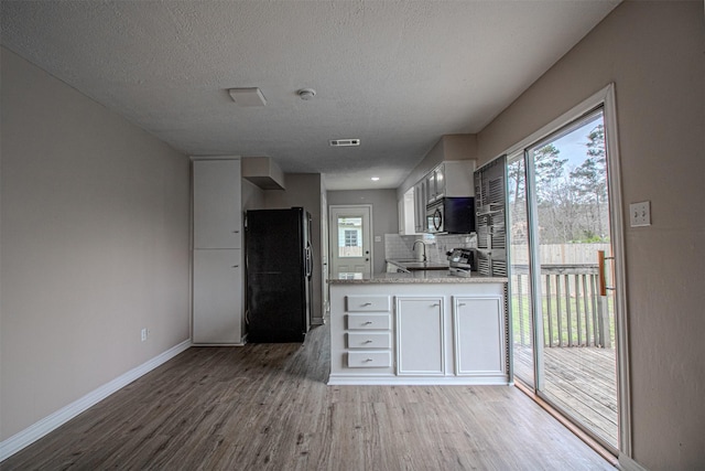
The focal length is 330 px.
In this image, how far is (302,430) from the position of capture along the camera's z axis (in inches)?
84.9

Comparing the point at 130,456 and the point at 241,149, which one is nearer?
the point at 130,456

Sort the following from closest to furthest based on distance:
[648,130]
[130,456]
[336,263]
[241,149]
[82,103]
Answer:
[648,130] < [130,456] < [82,103] < [241,149] < [336,263]

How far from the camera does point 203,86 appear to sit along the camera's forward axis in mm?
2387

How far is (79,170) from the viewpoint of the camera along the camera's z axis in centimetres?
246

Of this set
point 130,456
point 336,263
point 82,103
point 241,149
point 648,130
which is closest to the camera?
point 648,130

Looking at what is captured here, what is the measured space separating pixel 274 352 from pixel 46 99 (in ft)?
9.84

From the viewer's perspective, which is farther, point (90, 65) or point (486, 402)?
point (486, 402)

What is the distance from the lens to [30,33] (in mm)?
1782

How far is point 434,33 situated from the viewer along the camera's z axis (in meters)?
1.84

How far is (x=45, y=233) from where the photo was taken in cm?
216

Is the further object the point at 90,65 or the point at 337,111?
the point at 337,111

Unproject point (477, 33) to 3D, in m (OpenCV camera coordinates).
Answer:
(0.70, -1.12, 1.84)

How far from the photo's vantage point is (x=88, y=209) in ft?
8.32

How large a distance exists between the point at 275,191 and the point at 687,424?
4808 millimetres

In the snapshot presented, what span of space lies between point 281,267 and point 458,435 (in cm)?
279

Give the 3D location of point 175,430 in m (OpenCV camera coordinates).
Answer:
(-1.16, 1.28, 2.18)

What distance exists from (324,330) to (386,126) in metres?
2.95

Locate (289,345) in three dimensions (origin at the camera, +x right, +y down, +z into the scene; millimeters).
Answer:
(-781, 1359, 4086)

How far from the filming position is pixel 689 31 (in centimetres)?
130

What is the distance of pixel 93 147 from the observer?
8.48ft

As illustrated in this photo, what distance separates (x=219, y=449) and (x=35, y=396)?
123 centimetres

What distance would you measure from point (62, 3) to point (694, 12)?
273 cm
